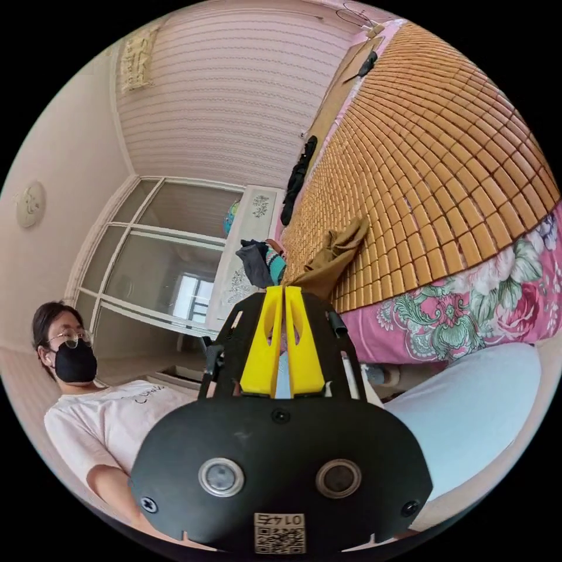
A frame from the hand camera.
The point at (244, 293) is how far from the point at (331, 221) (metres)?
1.11 m.
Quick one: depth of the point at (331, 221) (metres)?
0.61 m.
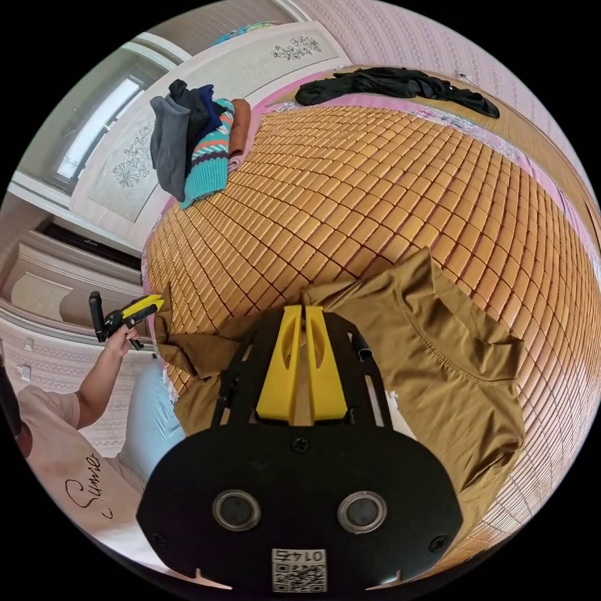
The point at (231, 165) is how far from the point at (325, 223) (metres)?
0.45 m.
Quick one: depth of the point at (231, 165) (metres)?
0.44 m.
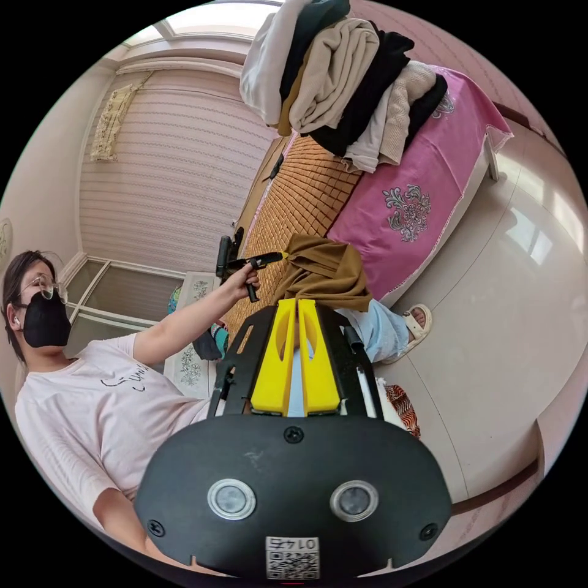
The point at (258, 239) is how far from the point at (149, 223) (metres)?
2.04 m.
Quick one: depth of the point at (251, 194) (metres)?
1.73 m.
